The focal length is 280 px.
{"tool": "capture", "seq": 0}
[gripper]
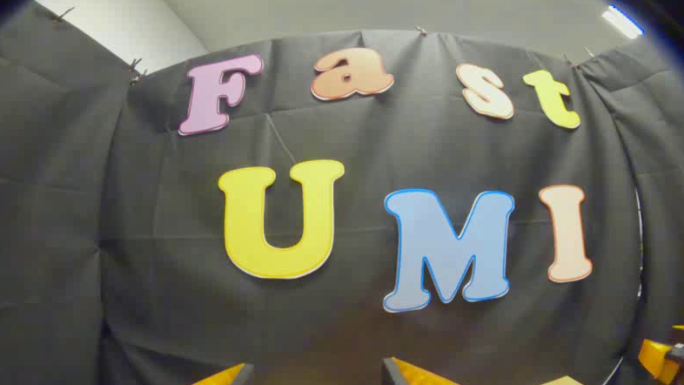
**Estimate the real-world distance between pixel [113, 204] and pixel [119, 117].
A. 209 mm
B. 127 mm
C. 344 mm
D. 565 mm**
D. 565 mm

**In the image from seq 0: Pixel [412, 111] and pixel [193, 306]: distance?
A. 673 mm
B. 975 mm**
B. 975 mm

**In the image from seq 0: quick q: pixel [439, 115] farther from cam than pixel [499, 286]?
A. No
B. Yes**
B. Yes

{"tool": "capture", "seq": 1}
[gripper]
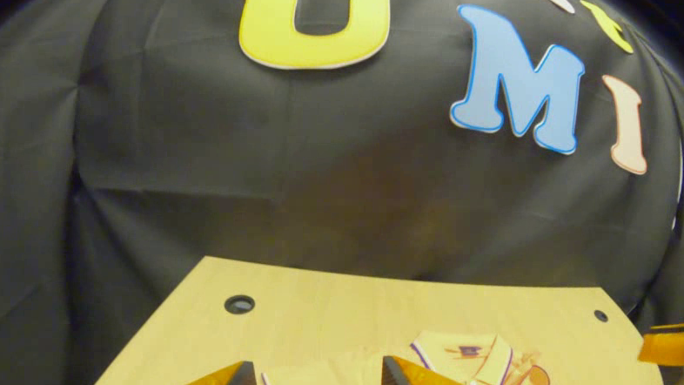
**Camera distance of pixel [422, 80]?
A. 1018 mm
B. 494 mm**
B. 494 mm

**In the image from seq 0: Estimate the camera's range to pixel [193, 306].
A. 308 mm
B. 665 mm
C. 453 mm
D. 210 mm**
B. 665 mm

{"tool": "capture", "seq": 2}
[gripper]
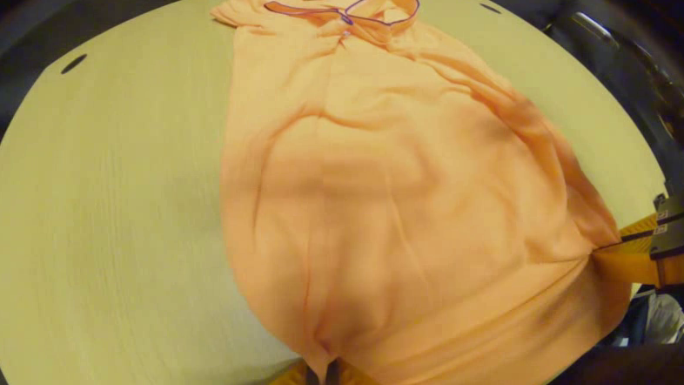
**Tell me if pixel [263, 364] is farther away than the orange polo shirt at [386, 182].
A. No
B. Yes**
A. No

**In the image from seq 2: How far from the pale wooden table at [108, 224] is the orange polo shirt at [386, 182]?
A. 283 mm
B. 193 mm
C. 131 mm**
B. 193 mm

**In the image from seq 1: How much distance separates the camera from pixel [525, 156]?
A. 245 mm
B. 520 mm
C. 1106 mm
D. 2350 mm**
B. 520 mm

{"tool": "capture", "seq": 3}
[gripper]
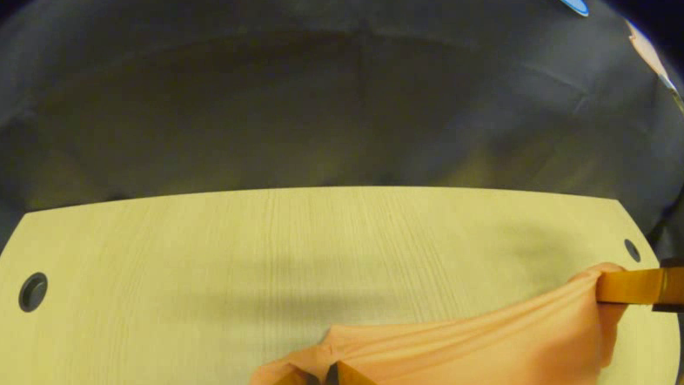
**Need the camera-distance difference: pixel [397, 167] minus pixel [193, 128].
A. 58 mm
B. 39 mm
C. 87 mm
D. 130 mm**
C. 87 mm

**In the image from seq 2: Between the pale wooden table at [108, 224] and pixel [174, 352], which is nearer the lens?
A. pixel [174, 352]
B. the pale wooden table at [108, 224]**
A. pixel [174, 352]

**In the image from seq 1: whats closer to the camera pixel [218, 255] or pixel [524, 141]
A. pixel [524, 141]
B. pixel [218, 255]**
A. pixel [524, 141]

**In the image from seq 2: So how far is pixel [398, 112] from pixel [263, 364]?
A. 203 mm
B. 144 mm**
A. 203 mm

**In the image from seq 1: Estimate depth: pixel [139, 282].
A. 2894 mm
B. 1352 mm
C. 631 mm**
C. 631 mm

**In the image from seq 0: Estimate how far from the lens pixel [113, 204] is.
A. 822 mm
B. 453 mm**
A. 822 mm

